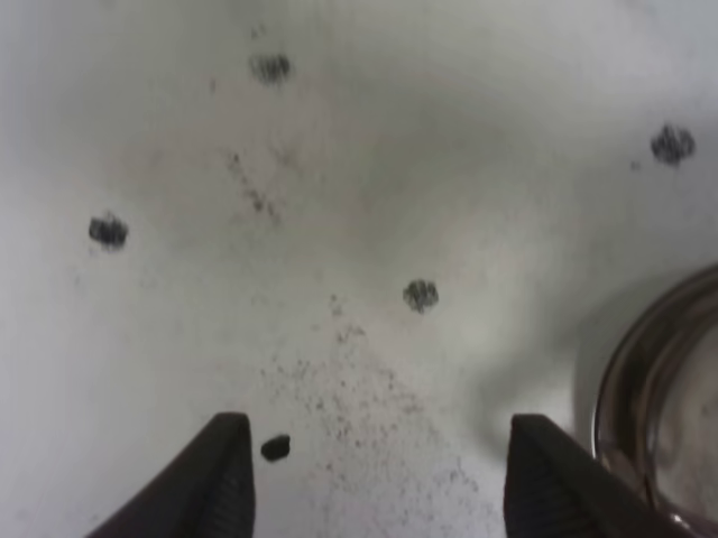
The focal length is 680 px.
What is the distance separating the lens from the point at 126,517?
0.079m

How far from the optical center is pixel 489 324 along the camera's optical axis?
19.3 cm

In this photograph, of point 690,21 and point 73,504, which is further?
point 73,504

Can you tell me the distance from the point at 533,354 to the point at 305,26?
11.1cm

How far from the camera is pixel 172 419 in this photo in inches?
7.99

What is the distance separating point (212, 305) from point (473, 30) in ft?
0.345

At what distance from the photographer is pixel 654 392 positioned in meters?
0.185

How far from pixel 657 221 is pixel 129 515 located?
0.156 m

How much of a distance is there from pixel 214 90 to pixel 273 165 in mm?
26

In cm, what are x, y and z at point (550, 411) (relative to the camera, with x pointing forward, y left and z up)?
(19.5, -5.3, -3.9)

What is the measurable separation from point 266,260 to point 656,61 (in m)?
0.118

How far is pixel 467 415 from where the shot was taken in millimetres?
197

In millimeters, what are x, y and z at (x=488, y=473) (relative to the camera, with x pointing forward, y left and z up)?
(198, -36, -58)

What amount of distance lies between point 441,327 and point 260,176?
6.7 centimetres

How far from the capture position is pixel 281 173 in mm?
191

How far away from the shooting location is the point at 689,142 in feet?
0.599

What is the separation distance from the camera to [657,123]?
7.18 inches

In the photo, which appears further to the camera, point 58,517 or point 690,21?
point 58,517

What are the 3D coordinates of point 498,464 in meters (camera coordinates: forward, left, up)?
(0.198, -0.039, -0.055)

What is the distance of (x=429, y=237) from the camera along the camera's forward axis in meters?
0.191
